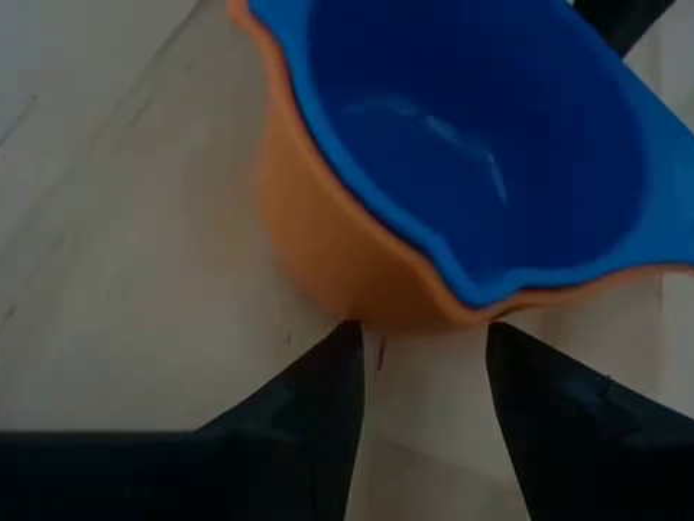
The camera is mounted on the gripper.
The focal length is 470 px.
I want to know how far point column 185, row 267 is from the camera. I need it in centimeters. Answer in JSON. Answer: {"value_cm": 11.5}
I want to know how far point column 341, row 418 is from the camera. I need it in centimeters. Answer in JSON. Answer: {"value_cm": 7.7}
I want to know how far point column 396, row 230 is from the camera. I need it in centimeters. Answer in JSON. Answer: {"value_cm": 7.3}
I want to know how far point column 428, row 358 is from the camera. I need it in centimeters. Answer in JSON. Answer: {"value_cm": 12.5}
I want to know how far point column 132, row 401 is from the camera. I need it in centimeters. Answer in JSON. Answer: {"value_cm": 10.1}
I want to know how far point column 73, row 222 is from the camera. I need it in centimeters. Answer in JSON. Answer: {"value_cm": 11.1}
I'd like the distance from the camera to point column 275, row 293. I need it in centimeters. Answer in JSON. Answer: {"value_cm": 11.9}
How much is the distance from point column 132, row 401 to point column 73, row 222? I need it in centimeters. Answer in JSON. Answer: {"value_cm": 4.3}
